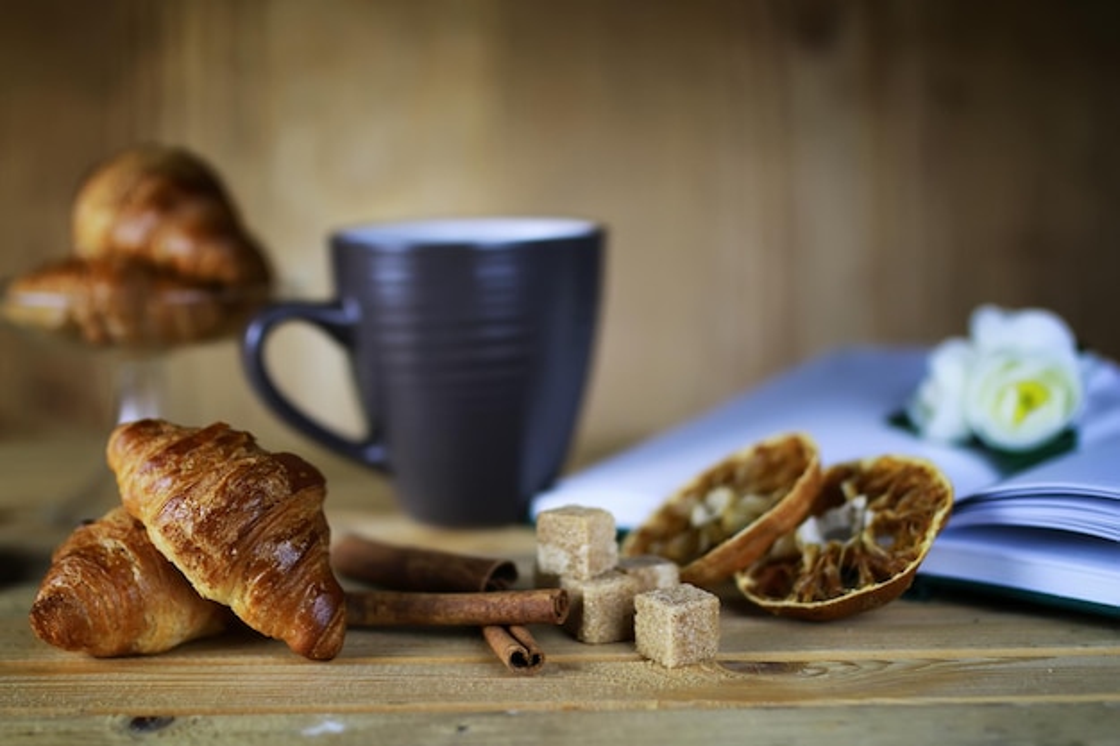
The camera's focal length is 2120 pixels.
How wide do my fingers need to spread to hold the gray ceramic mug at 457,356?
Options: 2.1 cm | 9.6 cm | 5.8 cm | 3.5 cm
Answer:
9.6 cm
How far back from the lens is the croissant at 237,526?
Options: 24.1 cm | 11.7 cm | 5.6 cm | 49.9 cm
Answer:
49.9 cm
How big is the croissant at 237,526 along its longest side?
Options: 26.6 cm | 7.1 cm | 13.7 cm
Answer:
7.1 cm
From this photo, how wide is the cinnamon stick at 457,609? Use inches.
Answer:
0.3 in.
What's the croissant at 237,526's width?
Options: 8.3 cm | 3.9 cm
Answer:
3.9 cm
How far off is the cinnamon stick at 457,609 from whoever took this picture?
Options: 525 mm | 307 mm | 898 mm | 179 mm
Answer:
525 mm
